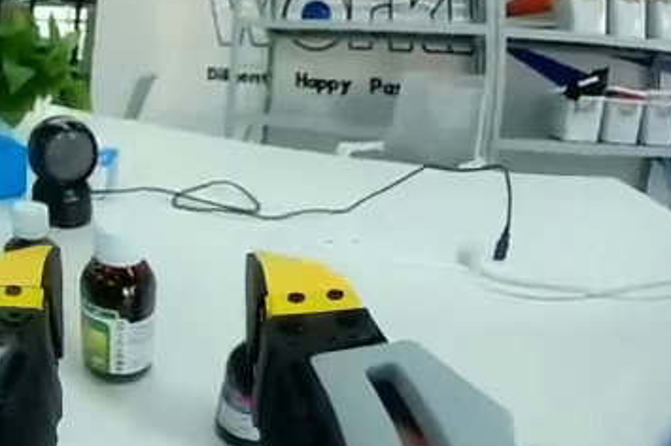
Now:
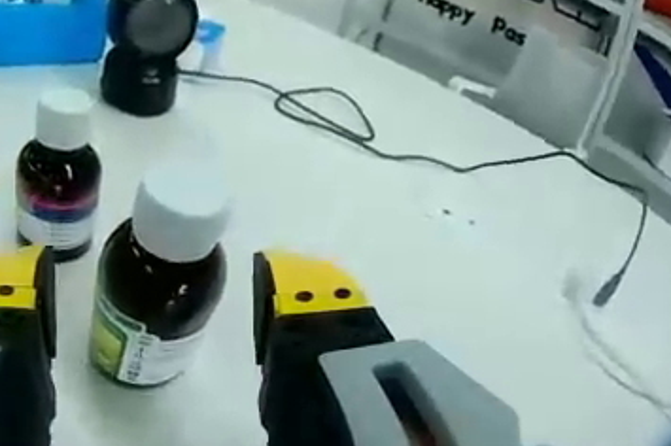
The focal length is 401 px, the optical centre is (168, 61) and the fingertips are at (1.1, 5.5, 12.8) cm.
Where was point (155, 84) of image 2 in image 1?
[75, 201]
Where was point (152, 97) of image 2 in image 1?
[74, 212]
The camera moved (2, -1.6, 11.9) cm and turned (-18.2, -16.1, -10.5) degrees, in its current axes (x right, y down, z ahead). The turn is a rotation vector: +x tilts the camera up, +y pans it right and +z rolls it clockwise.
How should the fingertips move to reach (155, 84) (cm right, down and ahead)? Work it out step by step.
In image 1: (75, 201)
Lens distortion: too large to triangulate
Estimated depth ~ 39.4 cm
Right of the camera = (x - centre x) * depth / focal length = (155 - 168) * 39.4 / 401 = -1.3 cm
Down from the camera = (y - centre y) * depth / focal length = (84 - 61) * 39.4 / 401 = 2.3 cm
From the fingertips = (right, down, depth) - fingertips = (-1.3, 2.3, 39.4) - (1.1, 5.5, 12.8) = (-2.4, -3.2, 26.6) cm
Between the fingers? no
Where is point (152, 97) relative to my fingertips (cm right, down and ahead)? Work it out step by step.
In image 1: (74, 212)
Lens distortion: too large to triangulate
Estimated depth ~ 39.5 cm
Right of the camera = (x - centre x) * depth / focal length = (152 - 168) * 39.5 / 401 = -1.6 cm
Down from the camera = (y - centre y) * depth / focal length = (97 - 61) * 39.5 / 401 = 3.5 cm
From the fingertips = (right, down, depth) - fingertips = (-1.6, 3.5, 39.5) - (1.1, 5.5, 12.8) = (-2.7, -2.0, 26.7) cm
Between the fingers? no
